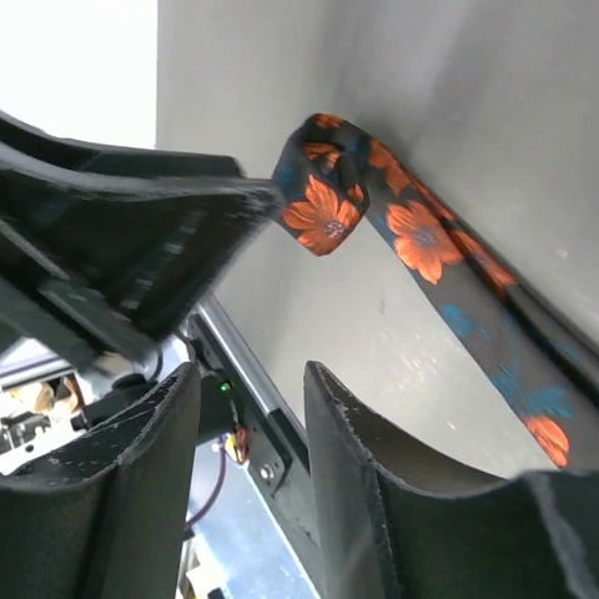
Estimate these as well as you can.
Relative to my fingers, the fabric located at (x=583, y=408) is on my right.
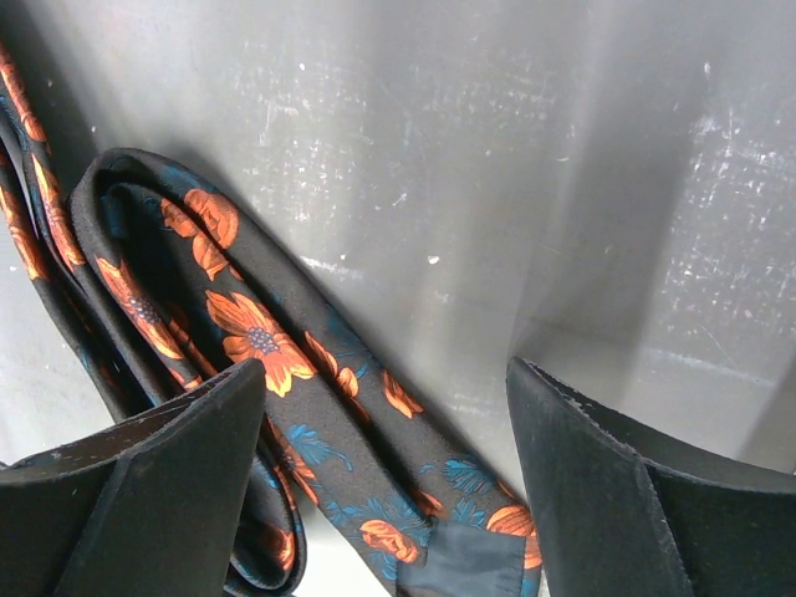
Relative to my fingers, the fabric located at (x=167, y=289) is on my left.
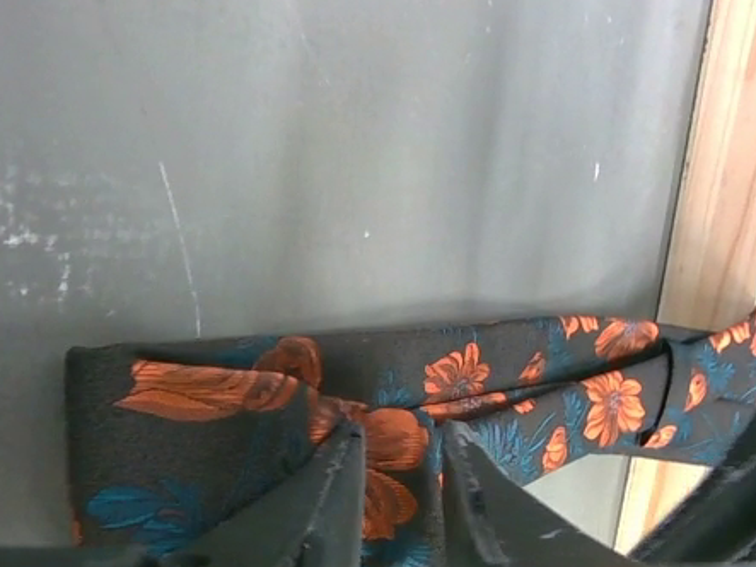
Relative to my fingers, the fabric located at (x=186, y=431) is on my left.
